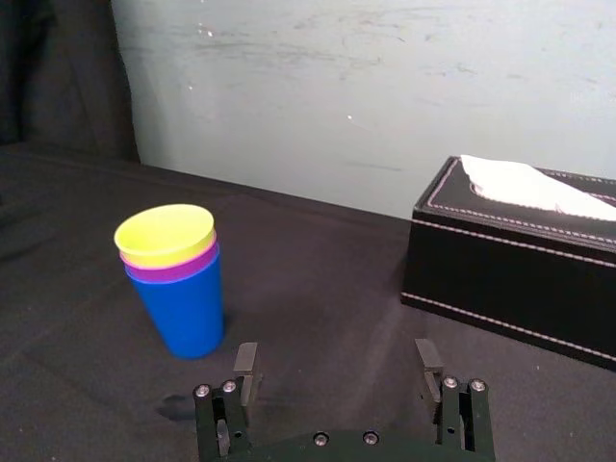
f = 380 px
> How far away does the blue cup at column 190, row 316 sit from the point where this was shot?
26.0 centimetres
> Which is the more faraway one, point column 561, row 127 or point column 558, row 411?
point column 561, row 127
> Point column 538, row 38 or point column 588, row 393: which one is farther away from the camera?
point column 538, row 38
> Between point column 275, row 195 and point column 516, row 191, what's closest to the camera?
point column 516, row 191
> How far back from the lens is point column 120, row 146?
85.0 centimetres
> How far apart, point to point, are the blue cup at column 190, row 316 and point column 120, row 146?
73.1 centimetres
